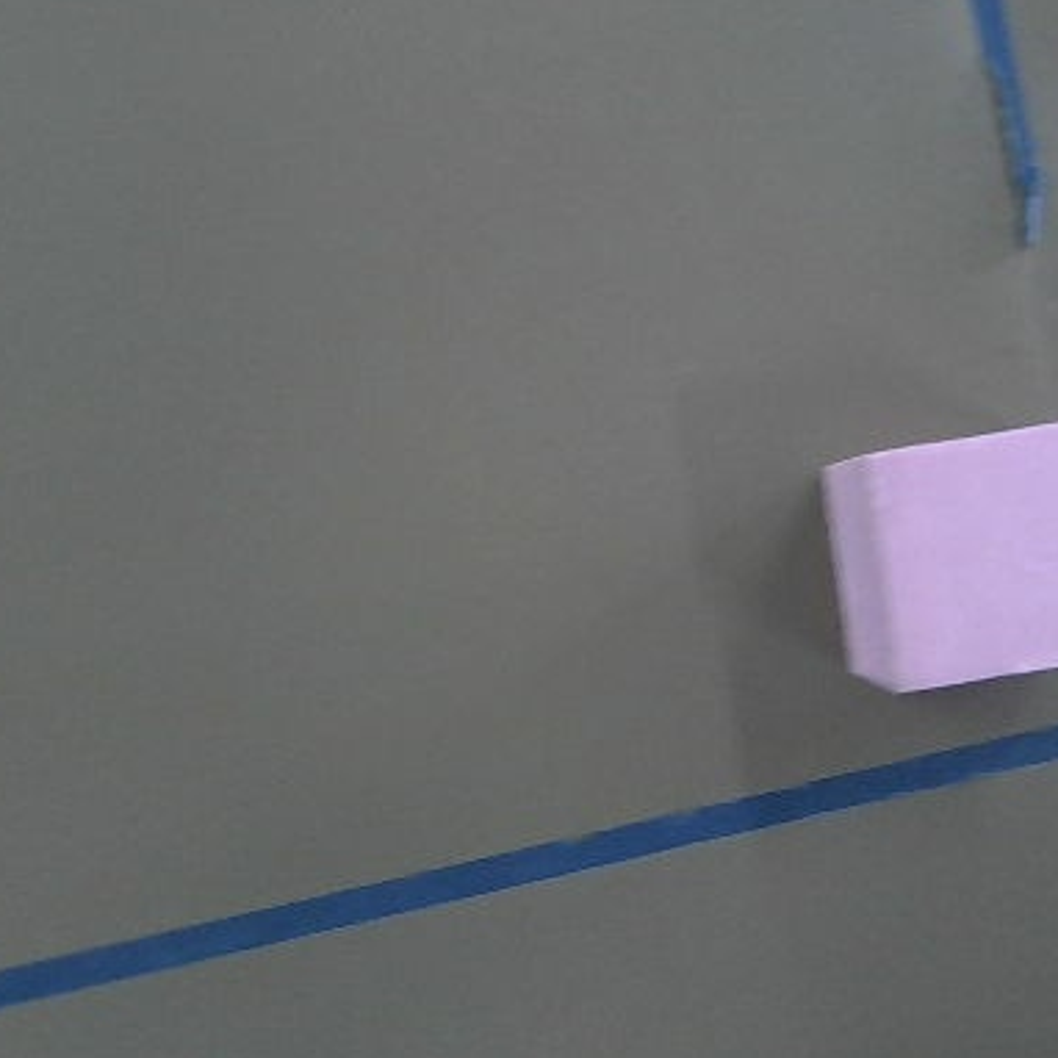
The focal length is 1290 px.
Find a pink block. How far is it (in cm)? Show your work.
Location: (981, 549)
Endpoints: (963, 438), (1001, 673)
Size in the image = sqrt((1001 - 963)^2 + (673 - 438)^2) = 238 px
Actual size: about 5.3 cm
Distance = focal length * actual size / size in the image = 1290 * 5.3 / 238 = 28.7 cm
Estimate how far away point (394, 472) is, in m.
0.349
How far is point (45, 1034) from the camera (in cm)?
32.9
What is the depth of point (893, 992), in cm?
35.7
